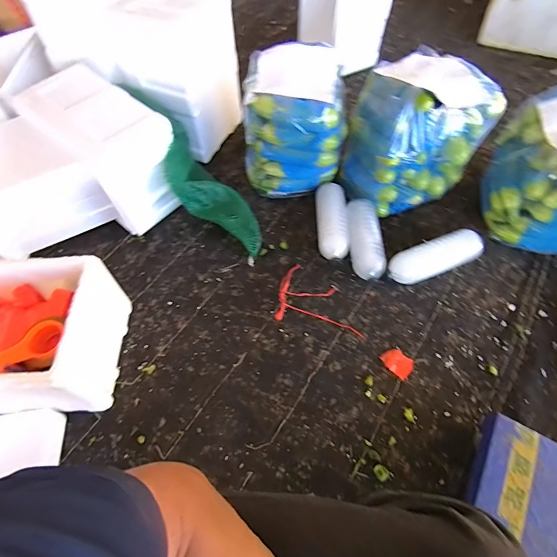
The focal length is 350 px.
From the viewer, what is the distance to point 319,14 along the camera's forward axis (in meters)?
1.27

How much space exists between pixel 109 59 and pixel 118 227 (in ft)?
1.68

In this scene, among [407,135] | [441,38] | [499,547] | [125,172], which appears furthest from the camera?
[441,38]

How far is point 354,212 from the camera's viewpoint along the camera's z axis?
98.3cm

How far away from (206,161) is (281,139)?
0.37m

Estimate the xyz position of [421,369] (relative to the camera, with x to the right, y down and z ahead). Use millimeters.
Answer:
(337, 213, 813)

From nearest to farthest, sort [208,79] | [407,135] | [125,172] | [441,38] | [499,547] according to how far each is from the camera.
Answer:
1. [499,547]
2. [407,135]
3. [125,172]
4. [208,79]
5. [441,38]

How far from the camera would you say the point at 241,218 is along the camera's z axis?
998mm

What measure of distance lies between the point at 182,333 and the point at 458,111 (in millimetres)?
866

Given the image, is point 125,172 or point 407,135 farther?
point 125,172

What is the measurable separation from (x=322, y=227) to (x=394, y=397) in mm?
483

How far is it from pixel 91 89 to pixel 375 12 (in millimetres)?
1011

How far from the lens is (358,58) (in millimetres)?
1365

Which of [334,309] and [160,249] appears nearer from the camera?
[334,309]

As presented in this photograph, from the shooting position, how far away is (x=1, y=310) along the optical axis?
804 millimetres

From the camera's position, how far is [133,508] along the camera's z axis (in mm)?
238

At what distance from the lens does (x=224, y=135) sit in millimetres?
1213

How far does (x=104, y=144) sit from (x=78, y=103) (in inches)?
6.18

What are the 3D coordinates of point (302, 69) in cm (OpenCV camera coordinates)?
(6.3, -54.2, 89.9)

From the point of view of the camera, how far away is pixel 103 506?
0.23 meters

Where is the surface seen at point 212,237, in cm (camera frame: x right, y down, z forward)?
(-19.9, -12.5, 105.5)

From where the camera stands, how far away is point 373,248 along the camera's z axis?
3.029 ft

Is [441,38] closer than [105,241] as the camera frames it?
No
